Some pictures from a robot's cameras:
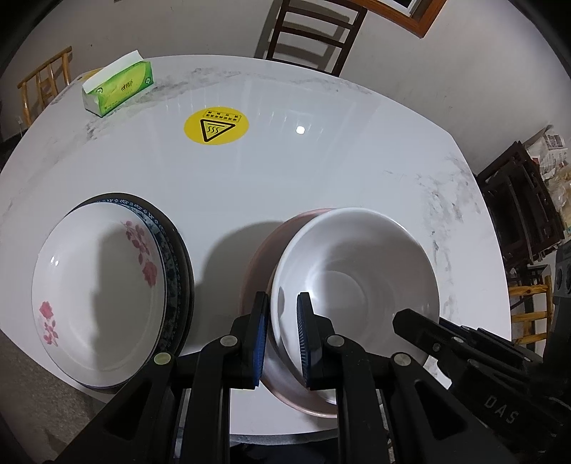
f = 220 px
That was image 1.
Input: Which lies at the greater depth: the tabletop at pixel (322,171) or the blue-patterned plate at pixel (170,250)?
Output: the tabletop
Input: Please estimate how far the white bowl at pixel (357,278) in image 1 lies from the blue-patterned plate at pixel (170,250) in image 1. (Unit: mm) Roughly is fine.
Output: 160 mm
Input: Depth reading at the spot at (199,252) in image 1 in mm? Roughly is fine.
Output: 209 mm
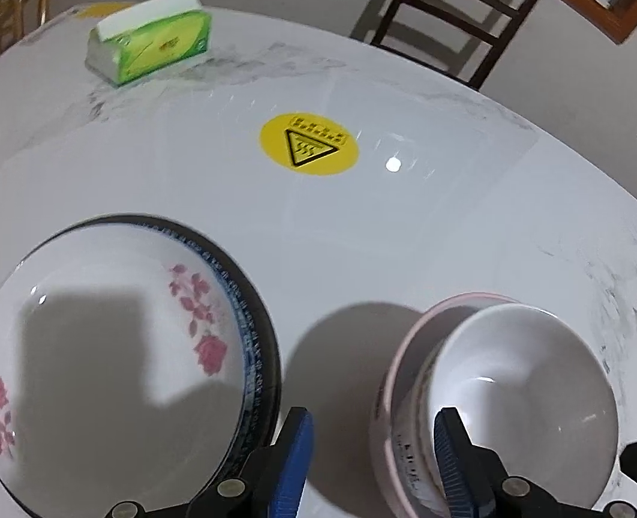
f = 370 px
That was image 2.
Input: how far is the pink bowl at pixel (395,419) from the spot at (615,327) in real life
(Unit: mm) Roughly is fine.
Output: 374 mm
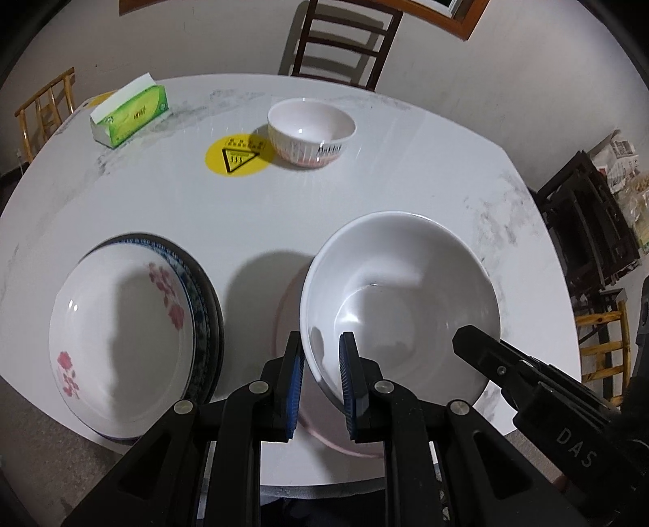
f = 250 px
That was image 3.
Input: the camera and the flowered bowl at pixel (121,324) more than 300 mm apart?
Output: no
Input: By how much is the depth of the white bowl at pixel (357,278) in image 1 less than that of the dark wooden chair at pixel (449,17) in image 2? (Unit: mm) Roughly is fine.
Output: 654 mm
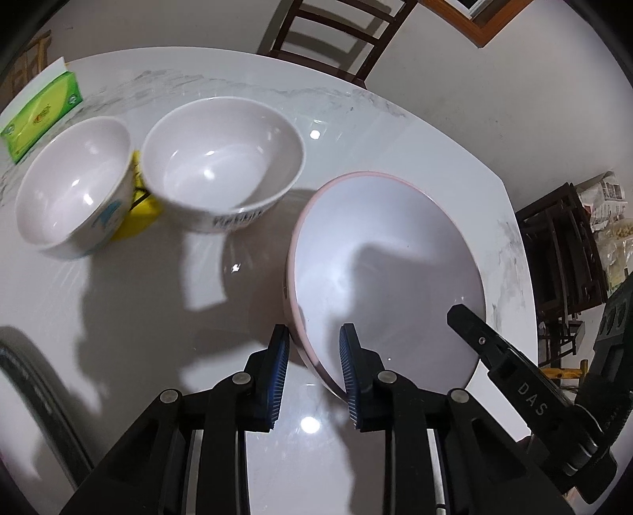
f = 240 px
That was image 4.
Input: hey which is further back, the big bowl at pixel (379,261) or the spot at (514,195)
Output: the spot at (514,195)
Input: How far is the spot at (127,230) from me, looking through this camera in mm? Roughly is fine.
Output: 153 mm
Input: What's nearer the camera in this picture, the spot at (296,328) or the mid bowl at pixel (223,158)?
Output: the spot at (296,328)
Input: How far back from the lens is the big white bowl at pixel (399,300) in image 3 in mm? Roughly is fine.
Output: 167 mm
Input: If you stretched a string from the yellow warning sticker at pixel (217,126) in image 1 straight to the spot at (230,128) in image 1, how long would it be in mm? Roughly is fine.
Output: 20 mm
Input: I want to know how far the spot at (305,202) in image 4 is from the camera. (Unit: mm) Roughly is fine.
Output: 221 mm
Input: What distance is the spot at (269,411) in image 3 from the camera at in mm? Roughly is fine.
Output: 73 mm
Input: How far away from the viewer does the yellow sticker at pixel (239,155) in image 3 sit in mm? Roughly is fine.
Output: 301 mm
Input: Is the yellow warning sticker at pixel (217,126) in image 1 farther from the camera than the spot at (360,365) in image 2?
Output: yes
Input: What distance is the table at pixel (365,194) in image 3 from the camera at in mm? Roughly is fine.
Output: 314 mm
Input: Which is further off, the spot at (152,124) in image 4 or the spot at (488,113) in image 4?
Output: the spot at (488,113) in image 4
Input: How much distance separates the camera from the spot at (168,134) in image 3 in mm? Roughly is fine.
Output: 298 mm
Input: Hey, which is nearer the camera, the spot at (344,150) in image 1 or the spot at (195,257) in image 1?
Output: the spot at (195,257) in image 1
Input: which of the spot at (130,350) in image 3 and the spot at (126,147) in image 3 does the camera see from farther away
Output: the spot at (126,147) in image 3
